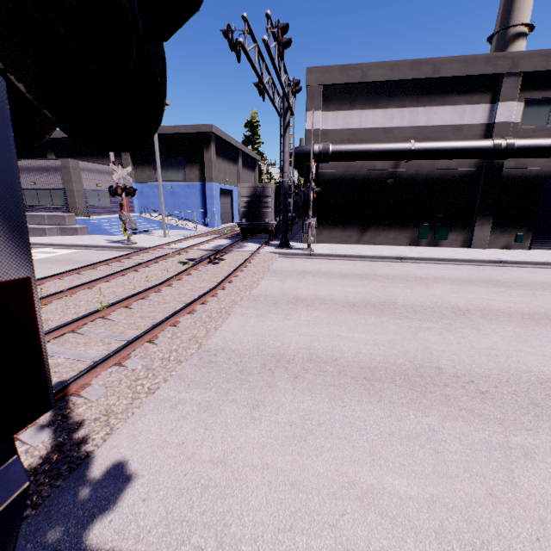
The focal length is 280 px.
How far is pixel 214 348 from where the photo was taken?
6184 millimetres

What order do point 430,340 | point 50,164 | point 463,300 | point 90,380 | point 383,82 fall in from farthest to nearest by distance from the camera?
point 50,164, point 383,82, point 463,300, point 430,340, point 90,380

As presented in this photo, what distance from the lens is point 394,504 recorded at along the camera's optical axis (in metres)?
3.01

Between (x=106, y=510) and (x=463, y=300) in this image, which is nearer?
(x=106, y=510)

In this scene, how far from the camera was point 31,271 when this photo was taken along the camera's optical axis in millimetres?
847

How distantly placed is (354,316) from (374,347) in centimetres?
175

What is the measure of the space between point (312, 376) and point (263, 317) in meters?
2.94

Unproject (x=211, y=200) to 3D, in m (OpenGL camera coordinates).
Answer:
(-7.23, 8.49, -31.06)

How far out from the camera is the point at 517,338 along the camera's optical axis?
6699 millimetres

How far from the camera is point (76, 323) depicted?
6719 millimetres

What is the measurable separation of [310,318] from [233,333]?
222cm

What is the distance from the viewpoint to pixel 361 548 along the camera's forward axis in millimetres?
2623

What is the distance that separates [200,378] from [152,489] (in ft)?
6.72

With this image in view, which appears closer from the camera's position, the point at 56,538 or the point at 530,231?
the point at 56,538

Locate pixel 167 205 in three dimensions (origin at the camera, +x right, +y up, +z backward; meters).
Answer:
(-12.81, 8.32, -32.66)

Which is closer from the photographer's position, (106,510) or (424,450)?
(106,510)

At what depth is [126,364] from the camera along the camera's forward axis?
5188 mm

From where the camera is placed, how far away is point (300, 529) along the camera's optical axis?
2.78m

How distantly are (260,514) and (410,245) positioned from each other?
1906cm

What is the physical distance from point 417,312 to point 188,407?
6.95 metres

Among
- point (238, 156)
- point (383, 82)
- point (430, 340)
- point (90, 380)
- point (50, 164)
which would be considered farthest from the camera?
point (238, 156)

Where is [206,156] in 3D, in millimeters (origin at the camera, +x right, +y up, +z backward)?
(-7531, 12957, -29938)

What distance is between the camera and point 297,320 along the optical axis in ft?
25.1
